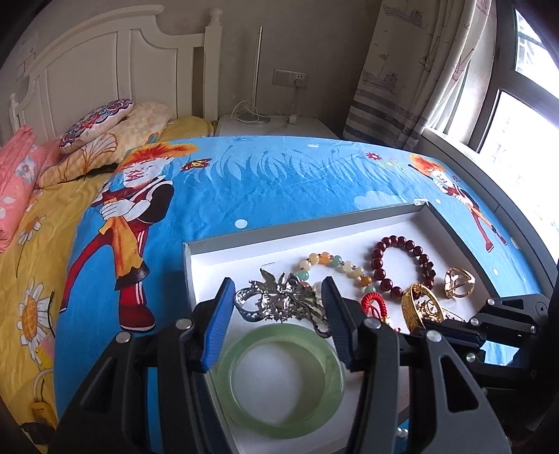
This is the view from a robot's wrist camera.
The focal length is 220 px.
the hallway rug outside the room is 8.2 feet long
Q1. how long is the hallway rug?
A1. the hallway rug is 8.2 feet long.

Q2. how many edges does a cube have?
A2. a cube has 12 edges.

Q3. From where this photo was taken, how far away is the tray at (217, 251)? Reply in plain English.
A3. I'd say 16.6 cm.

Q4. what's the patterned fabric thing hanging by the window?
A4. a curtain

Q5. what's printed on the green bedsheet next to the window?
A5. the sheet's blue, with cartoon figures on it

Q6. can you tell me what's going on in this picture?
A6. a black gripper is holding a shiny silver clip-like piece over a white-lined box of bracelets and other jewelry, with beds and a window around it.

